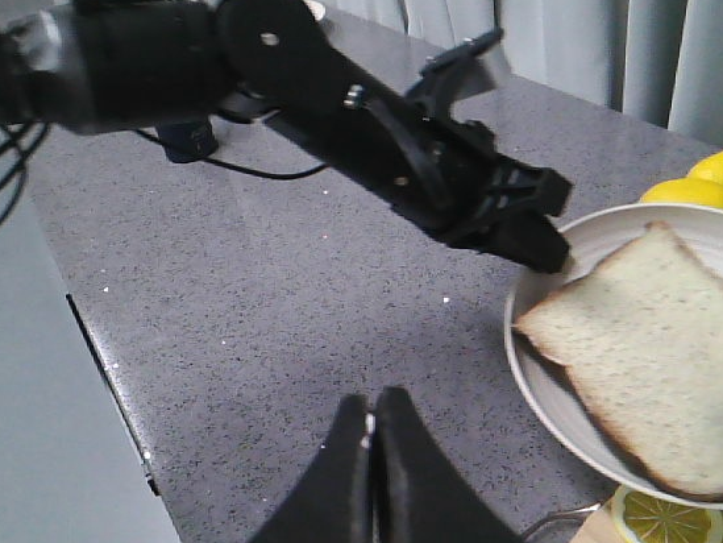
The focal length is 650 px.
Which one's nearer, pixel (x=46, y=224) or pixel (x=188, y=61)?
1. pixel (x=46, y=224)
2. pixel (x=188, y=61)
2
From where this photo was taken, how far away is pixel (x=574, y=525)?
1. 7.1 in
2. 15.4 in
3. 33.4 in
2
Out of pixel (x=719, y=193) and pixel (x=586, y=156), which one is the farther away?
1. pixel (x=719, y=193)
2. pixel (x=586, y=156)
2
